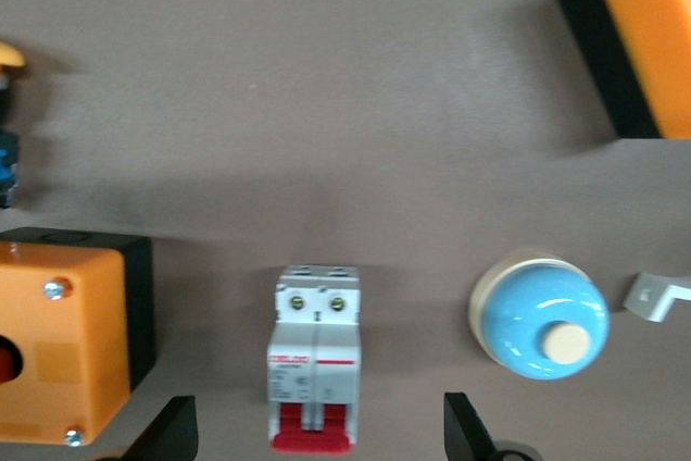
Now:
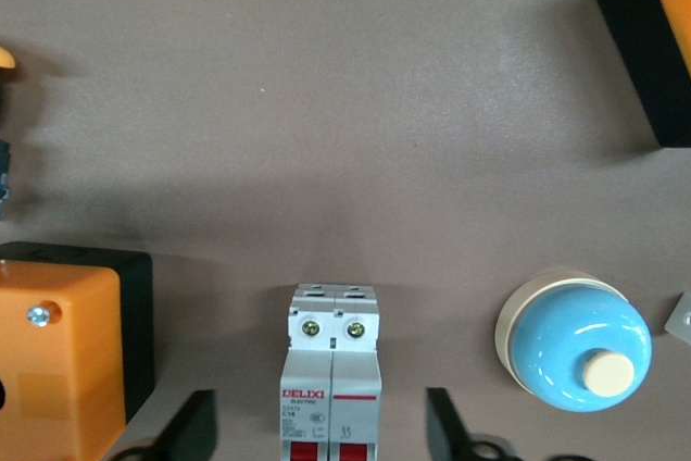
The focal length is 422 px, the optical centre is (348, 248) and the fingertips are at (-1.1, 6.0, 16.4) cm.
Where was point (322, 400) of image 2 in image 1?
[307, 365]
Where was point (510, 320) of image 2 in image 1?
[481, 297]
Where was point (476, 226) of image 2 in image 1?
[450, 211]
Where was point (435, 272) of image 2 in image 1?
[413, 253]
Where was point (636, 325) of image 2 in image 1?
[595, 302]
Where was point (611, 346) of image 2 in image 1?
[569, 318]
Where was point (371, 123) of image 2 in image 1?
[352, 116]
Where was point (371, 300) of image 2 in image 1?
[352, 278]
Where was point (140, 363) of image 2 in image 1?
[143, 338]
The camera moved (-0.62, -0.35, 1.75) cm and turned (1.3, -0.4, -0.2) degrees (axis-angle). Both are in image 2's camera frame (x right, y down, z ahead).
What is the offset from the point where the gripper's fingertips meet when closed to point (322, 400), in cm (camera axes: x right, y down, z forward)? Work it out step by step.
Same point in image 1: (307, 365)
Lens distortion: small
With the camera's turn undone = (307, 365) rotated by (-1.3, 0.4, 0.2) degrees = (309, 375)
Shift in y = 375 - 400 = -25 px
Pixels from centre = 375 - 248 = 127 px
Depth = (focal length · move down - pixels from centre · move ahead) / shift = (422 · (-0.35) - 127 · 1.75) / (-25) = (-147.7 - 222.25) / (-25) = -369.95 / (-25) = 14.8 cm
Right of the camera = (x - centre x) · depth / focal length = (322 - 348) · 14.8 / 422 = -0.9 cm
Down from the camera = (y - centre y) · depth / focal length = (400 - 248) · 14.8 / 422 = 5.3 cm
From the fingertips = (right, down, depth) - fingertips = (-0.9, 5.3, 14.8) - (-1.1, 6.0, 16.4) = (0.2, -0.7, -1.6) cm
Between the fingers? yes
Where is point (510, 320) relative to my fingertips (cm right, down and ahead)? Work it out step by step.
Same point in image 1: (481, 297)
Lens distortion: small
With the camera's turn undone = (481, 297) rotated by (-1.3, 0.4, 0.2) degrees = (484, 307)
Shift in x = 484 - 510 = -26 px
Pixels from centre = 484 - 348 = 136 px
Depth = (focal length · move right - pixels from centre · move ahead) / shift = (422 · (-0.62) - 136 · 1.75) / (-26) = (-261.64 - 238) / (-26) = -499.64 / (-26) = 19.2 cm
Right of the camera = (x - centre x) · depth / focal length = (510 - 348) · 19.2 / 422 = 7.4 cm
Down from the camera = (y - centre y) · depth / focal length = (320 - 248) · 19.2 / 422 = 3.3 cm
From the fingertips = (right, down, depth) - fingertips = (7.4, 3.3, 19.2) - (-1.1, 6.0, 16.4) = (8.5, -2.7, 2.8) cm
Between the fingers? no
